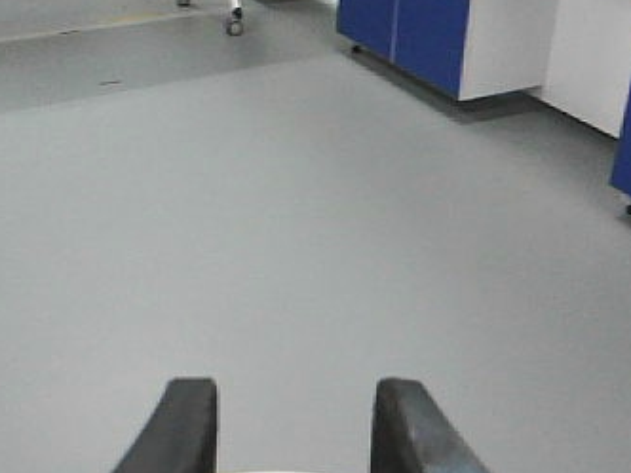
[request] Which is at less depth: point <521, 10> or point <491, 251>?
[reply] point <491, 251>
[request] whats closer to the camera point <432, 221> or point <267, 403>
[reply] point <267, 403>
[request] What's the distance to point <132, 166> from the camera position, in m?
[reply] about 2.63 m
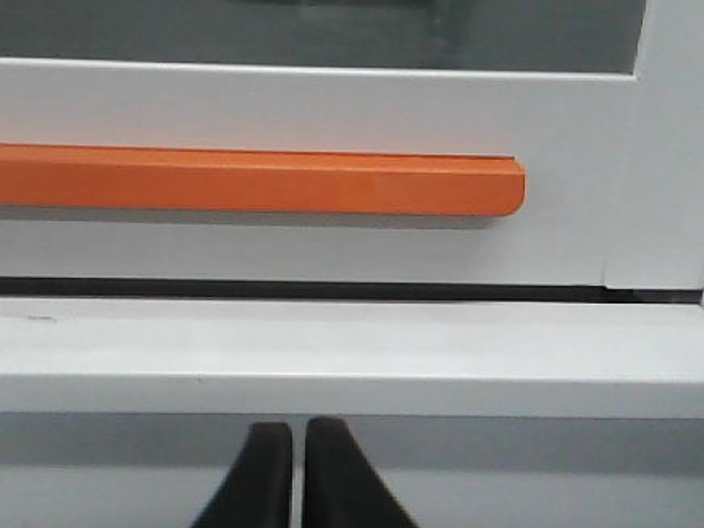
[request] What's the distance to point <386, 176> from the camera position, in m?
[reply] about 0.36 m
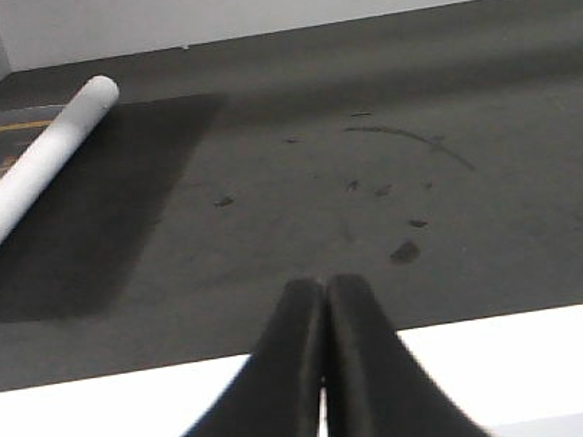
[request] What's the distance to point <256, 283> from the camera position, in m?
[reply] about 0.46 m
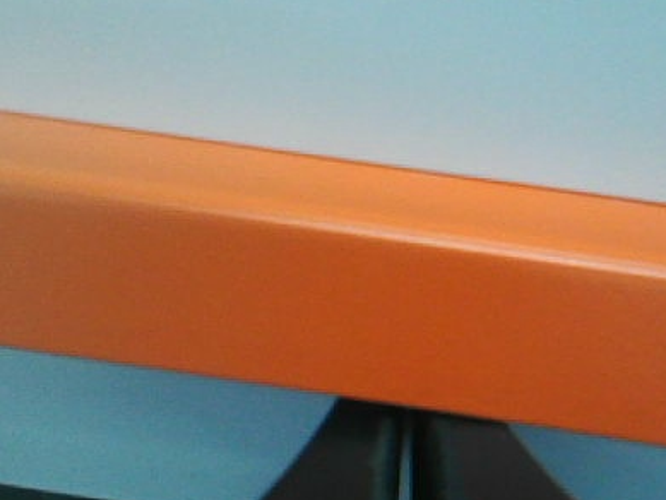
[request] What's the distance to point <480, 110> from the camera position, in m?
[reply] about 0.10 m
